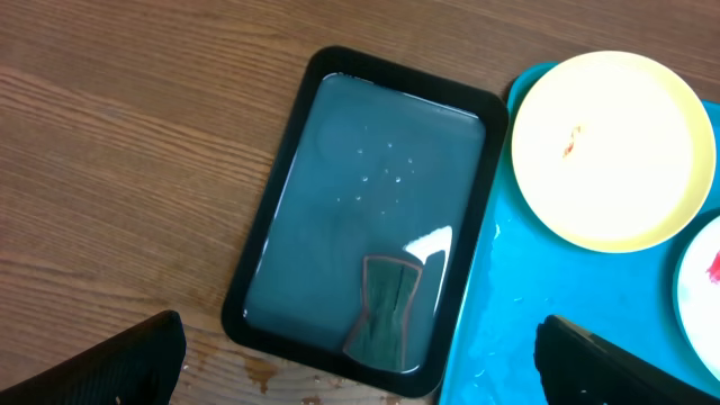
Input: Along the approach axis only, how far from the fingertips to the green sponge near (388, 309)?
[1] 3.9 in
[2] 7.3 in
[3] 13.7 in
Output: [2]
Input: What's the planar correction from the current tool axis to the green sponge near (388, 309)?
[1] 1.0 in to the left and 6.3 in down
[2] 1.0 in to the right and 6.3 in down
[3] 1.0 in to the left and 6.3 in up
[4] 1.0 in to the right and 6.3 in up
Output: [2]
